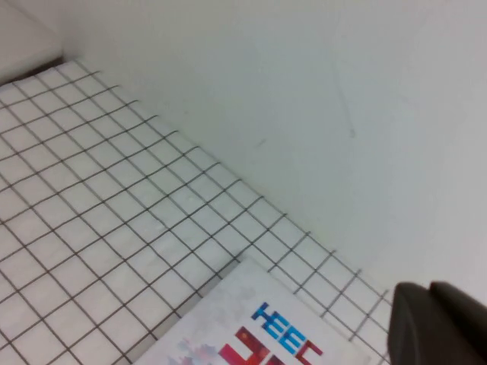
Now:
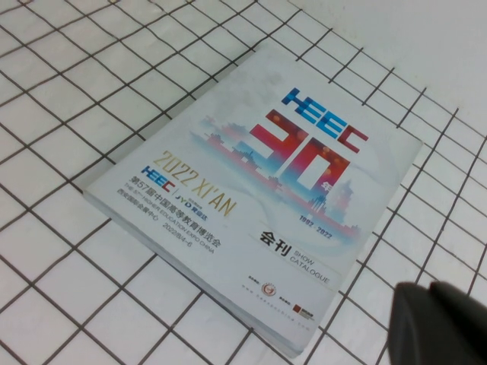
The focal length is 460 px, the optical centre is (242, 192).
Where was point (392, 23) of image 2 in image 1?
[356, 241]
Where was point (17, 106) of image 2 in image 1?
[34, 333]
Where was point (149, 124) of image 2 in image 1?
[136, 345]
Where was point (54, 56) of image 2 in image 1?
[70, 281]
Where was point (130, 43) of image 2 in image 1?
[133, 262]
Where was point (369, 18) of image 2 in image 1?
[337, 233]
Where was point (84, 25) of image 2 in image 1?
[99, 247]
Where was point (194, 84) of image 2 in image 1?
[180, 300]
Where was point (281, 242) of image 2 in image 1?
out of view
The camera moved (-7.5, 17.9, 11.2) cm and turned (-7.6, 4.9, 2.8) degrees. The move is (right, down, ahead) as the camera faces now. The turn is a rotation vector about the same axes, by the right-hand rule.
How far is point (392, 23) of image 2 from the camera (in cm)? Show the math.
Match in image 1: (356, 241)
Lens distortion: small
Without the rotation = (356, 241) rotated by (7.6, -4.9, -2.8) degrees = (315, 175)
Parallax in y = 175 - 23 = 152 px
Pixels from centre = 175 - 192 = -17 px
Depth = (focal length · move down - pixels from centre · move ahead) / parallax = (460 · 17.9 - (-17) · 11.2) / 152 = (8234 - (-190.4)) / 152 = 8424.4 / 152 = 55.4 cm
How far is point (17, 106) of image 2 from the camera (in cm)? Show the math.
Match in image 1: (34, 333)
Lens distortion: small
Without the rotation = (34, 333) rotated by (7.6, -4.9, -2.8) degrees = (-2, 284)
Parallax in y = 284 - 106 = 178 px
Pixels from centre = 284 - 192 = 92 px
Depth = (focal length · move down - pixels from centre · move ahead) / parallax = (460 · 17.9 - 92 · 11.2) / 178 = (8234 - 1030.4) / 178 = 7203.6 / 178 = 40.5 cm
